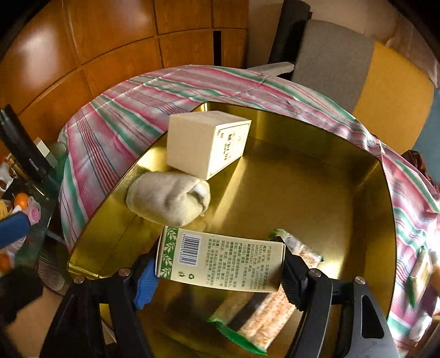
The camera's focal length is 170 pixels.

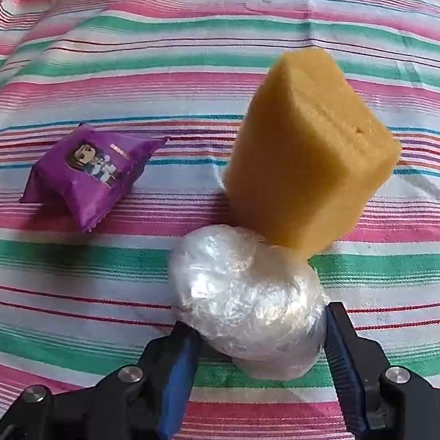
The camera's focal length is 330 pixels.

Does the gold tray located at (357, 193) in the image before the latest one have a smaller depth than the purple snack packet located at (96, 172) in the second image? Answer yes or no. No
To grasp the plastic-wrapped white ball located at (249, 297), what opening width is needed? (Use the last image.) 4.0 centimeters
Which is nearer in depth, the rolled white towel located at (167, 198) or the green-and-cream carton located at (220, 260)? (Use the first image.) The green-and-cream carton
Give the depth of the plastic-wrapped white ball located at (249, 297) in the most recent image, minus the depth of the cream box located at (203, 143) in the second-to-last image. -3.6 centimeters
